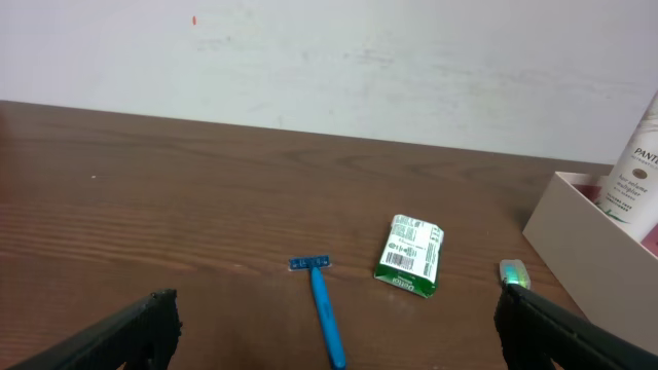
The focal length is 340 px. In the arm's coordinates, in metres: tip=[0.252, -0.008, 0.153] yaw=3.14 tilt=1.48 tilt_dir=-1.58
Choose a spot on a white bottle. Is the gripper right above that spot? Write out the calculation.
White bottle: pixel (627, 200)
Where the gripper would land: below the image
Offset right in the image ≈ 0.283 m
Offset up in the image ≈ 0.190 m
Image right, in the arm's axes = (cos(yaw), sin(yaw)) = (cos(3.14), sin(3.14)) = (-1.000, 0.002)
Image up, in the arm's axes = (-sin(yaw), cos(yaw)) = (-0.002, -1.000)
Move = offset right × image right + offset up × image up = 0.283 × (-1.000, 0.002) + 0.190 × (-0.002, -1.000) = (-0.283, -0.189) m
Target = tip + move = (0.252, -0.008) + (-0.283, -0.189) = (-0.031, -0.197) m
Length of the move = √((-0.283)² + (-0.189)²) = 0.340 m
Lined up (within 0.02 m)? 0.340 ≥ 0.02, so no
